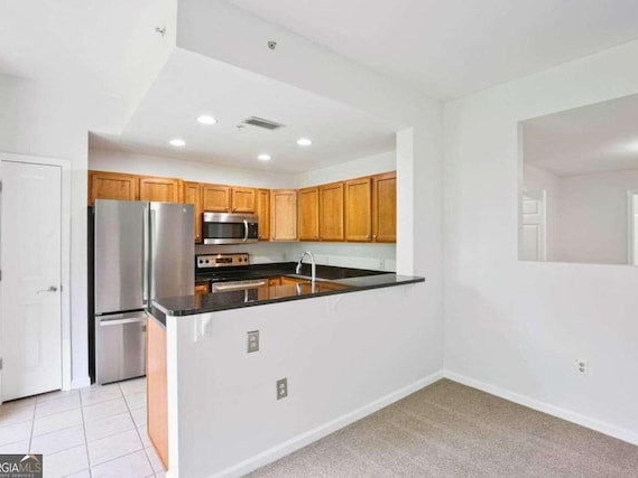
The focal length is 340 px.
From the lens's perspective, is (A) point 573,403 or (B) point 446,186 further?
(B) point 446,186

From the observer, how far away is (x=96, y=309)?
11.3ft

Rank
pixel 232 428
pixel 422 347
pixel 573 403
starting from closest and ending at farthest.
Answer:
pixel 232 428 → pixel 573 403 → pixel 422 347

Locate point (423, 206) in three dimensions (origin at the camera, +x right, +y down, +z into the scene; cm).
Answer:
(103, -32, 330)

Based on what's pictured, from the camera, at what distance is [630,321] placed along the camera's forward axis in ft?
7.76

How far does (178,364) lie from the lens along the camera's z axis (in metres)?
1.85

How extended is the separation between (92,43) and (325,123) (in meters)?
1.88

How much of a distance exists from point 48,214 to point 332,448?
10.6 feet

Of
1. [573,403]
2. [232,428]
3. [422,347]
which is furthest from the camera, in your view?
[422,347]

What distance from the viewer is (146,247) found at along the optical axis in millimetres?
3639

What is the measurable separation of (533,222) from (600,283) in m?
3.21

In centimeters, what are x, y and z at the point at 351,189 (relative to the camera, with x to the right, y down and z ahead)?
(42, -63, 429)

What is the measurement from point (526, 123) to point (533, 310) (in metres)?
1.66

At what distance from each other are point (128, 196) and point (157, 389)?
2580 millimetres

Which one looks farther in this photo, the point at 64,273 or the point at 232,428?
the point at 64,273

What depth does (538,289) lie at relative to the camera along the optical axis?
9.22 ft

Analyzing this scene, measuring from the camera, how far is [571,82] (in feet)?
8.58

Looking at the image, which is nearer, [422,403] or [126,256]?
[422,403]

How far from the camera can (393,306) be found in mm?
2978

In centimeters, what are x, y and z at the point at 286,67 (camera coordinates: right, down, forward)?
(-22, -117, 231)

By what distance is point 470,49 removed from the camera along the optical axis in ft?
8.15

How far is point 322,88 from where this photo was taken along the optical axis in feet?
8.23

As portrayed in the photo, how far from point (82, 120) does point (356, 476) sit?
390cm
